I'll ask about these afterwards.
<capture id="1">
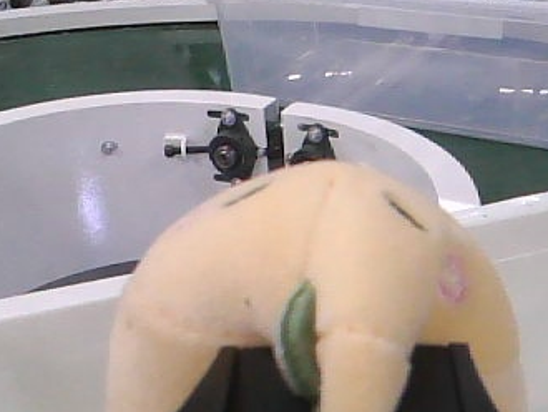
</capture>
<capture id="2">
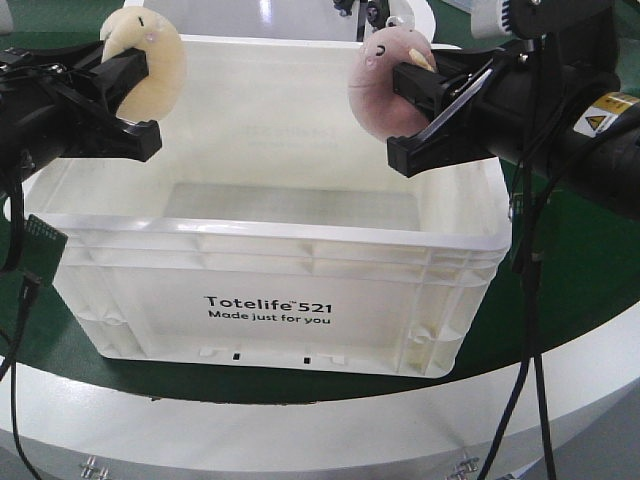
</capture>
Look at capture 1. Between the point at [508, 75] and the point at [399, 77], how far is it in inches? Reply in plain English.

roughly 6 inches

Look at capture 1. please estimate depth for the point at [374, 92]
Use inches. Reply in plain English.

41 inches.

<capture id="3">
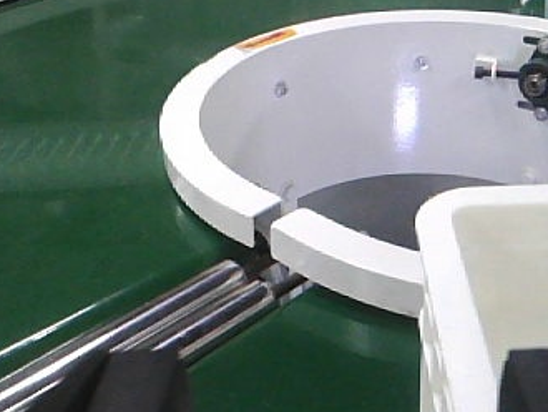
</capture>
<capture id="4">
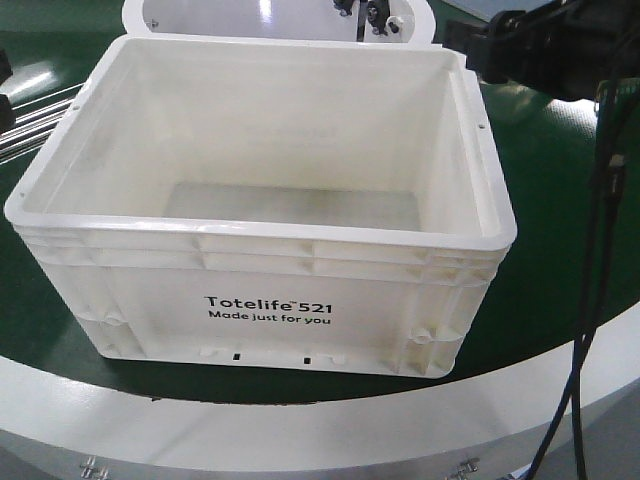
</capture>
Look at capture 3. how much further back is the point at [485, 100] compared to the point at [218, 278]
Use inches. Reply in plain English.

It's 16 inches deeper.

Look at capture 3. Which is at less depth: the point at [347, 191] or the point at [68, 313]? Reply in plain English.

The point at [68, 313], it seems.

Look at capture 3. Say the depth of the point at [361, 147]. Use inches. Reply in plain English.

The depth is 44 inches.

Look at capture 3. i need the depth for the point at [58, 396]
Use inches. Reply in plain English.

The camera is 4 inches from the point at [58, 396].

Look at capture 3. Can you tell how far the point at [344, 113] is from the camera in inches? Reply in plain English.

Looks like 43 inches.

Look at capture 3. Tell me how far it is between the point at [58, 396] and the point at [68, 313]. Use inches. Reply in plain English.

About 22 inches.

